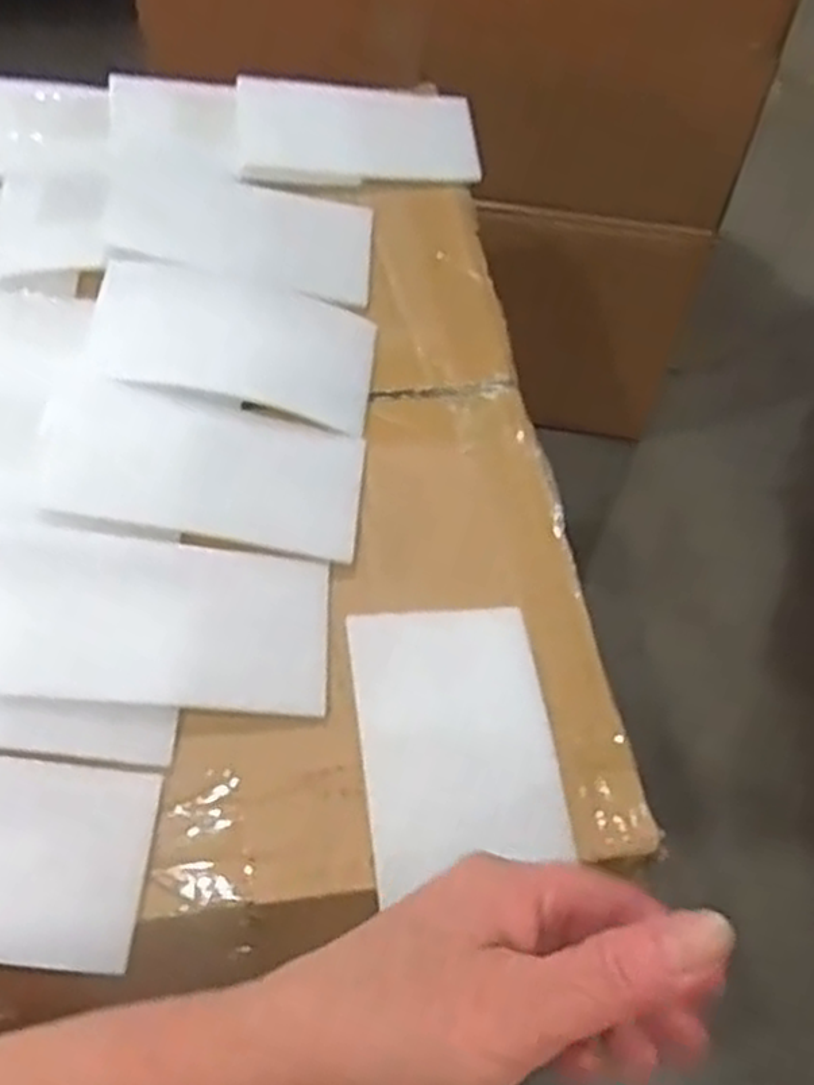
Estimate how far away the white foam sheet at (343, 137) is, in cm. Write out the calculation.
Opposite edges: (235, 127), (477, 146)
Real span ≈ 14.7 cm
Apparent span = √((477 - 235)² + (146 - 127)²) = 243 px
Focal length ≈ 1010 px
Depth = focal length · real span / apparent span = 1010 · 14.7 / 243 = 61.1 cm
